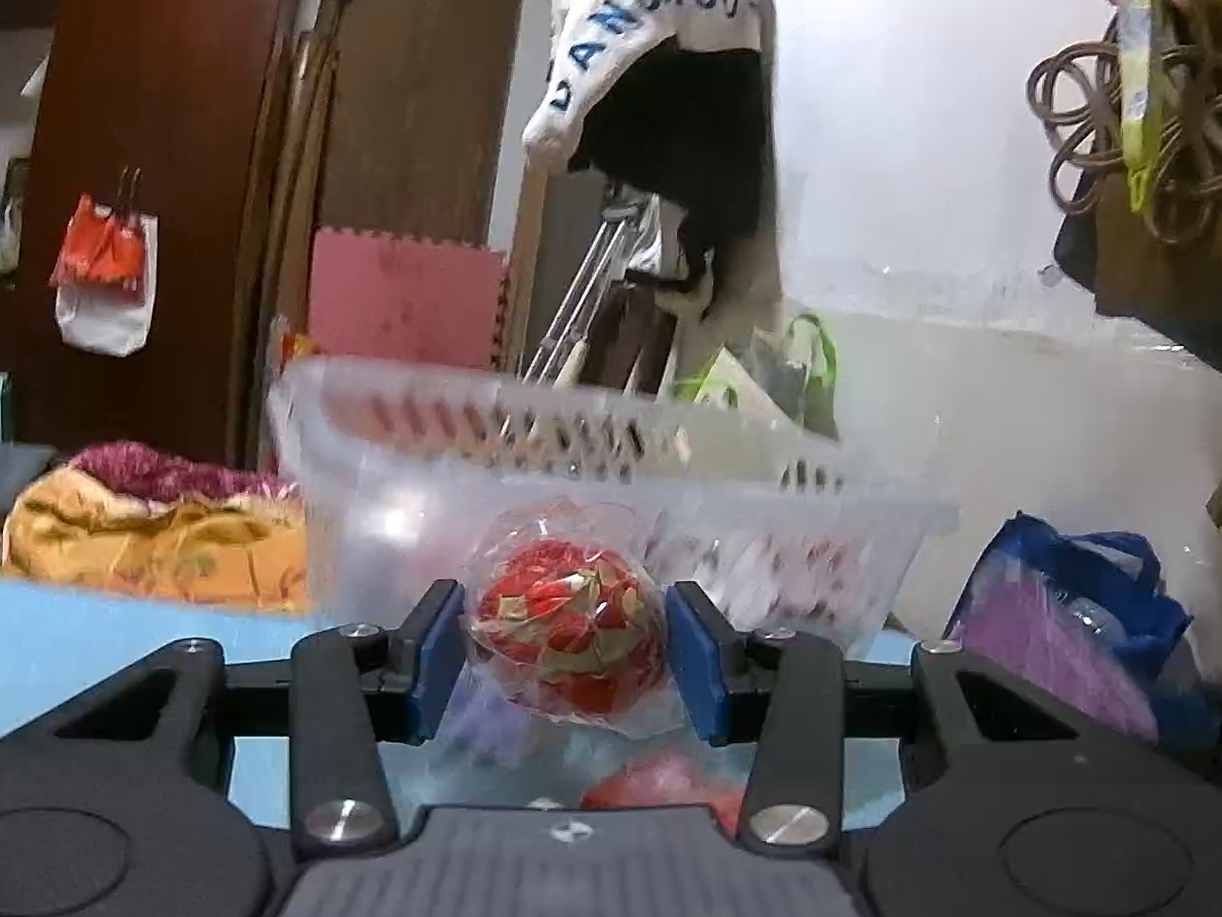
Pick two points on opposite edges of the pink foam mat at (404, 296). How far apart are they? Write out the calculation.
Real size ≈ 72.3 cm
Edges: (308, 288), (501, 306)
Apparent size = √((501 − 308)² + (306 − 288)²) = 194 px
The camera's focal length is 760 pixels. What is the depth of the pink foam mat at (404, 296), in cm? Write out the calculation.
Depth = focal length × real size ÷ apparent size = 760 × 72.3 ÷ 194 = 283.2 cm
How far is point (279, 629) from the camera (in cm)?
32.9
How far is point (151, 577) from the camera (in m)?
0.812
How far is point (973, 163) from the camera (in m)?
0.872
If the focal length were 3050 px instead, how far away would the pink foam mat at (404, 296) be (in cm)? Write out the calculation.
Depth = focal length × real size ÷ apparent size = 3050 × 72.3 ÷ 194 = 1136.7 cm
